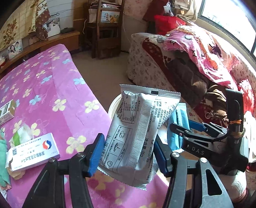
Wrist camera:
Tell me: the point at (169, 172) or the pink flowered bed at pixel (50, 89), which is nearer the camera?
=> The point at (169, 172).
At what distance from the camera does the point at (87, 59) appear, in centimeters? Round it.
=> 122 cm.
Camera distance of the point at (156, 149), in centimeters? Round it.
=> 9 cm.
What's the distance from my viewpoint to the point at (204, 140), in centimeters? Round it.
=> 11 cm.
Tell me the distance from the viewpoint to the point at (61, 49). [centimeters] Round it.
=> 40 cm.
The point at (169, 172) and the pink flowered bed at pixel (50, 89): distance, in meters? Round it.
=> 0.32 m.
